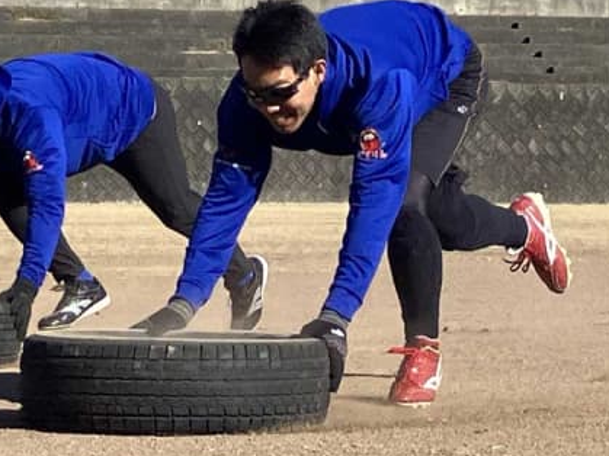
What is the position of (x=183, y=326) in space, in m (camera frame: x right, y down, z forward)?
(-0.38, 0.31, 6.83)

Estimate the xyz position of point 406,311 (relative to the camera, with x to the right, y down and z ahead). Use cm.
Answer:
(35, 29, 734)

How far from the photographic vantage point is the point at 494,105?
23.2 meters

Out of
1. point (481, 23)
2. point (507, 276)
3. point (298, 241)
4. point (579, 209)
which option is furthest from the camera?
point (481, 23)

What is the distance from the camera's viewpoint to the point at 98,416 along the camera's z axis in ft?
21.2

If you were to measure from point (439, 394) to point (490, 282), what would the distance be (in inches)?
233

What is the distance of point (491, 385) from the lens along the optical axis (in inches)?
322

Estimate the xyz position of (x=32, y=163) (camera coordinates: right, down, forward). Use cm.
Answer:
(-104, -25, 819)

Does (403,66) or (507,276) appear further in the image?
(507,276)

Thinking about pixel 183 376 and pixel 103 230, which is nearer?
pixel 183 376

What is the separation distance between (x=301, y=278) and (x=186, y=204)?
4420 mm

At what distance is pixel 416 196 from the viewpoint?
7.30 m

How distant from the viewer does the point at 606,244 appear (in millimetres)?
17388

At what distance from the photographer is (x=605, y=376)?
842 centimetres

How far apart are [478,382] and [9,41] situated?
18422 millimetres

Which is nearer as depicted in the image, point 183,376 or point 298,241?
point 183,376

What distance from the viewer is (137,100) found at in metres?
9.35

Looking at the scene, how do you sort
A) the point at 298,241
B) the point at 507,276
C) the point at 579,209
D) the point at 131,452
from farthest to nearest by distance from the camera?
the point at 579,209, the point at 298,241, the point at 507,276, the point at 131,452

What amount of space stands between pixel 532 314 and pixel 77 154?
11.0 feet

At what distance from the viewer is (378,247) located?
21.9 ft

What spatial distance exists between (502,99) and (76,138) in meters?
14.7

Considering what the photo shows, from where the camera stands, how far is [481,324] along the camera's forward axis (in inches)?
431

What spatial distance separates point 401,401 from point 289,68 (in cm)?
154
